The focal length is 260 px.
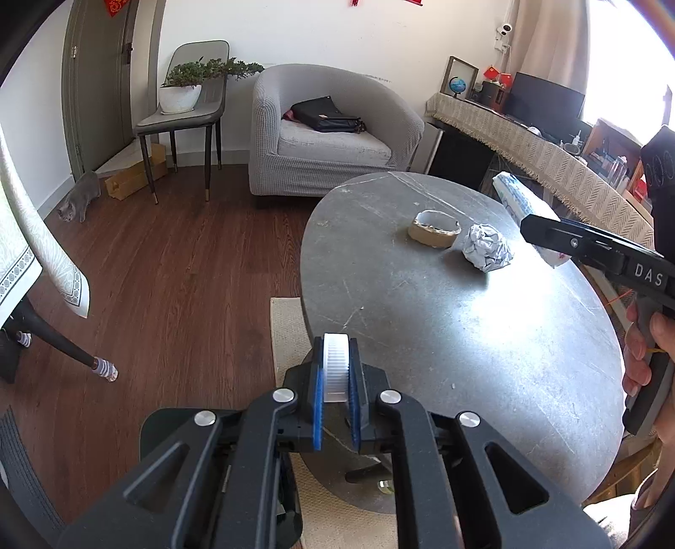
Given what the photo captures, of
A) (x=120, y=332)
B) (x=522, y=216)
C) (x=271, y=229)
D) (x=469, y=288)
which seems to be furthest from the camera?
(x=271, y=229)

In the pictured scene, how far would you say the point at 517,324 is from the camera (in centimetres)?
18.9

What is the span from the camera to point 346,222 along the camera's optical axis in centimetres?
24.0

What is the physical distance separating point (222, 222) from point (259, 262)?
0.307 meters

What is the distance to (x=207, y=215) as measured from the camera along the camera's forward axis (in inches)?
41.13

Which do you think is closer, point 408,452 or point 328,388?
point 408,452

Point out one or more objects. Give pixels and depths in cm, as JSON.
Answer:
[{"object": "wood floor", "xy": [182, 261], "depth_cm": 83.7}, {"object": "white bottle cap", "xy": [336, 365], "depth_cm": 9.8}, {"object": "round desk", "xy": [485, 338], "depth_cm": 17.2}]

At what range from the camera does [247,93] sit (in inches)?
43.99

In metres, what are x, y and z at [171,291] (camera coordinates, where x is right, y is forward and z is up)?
(-0.542, 0.739, -0.038)

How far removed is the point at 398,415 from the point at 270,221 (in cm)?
109.4

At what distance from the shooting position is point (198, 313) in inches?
28.00

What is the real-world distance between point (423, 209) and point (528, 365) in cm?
21.2

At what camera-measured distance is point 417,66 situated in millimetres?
1134

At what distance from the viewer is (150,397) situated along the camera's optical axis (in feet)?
1.641

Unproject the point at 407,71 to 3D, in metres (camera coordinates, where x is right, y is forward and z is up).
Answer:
(0.443, 1.163, 1.281)

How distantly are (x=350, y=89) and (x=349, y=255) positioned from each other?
1.332 metres

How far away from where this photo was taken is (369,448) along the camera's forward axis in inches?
2.47

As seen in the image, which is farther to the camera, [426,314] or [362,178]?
[362,178]
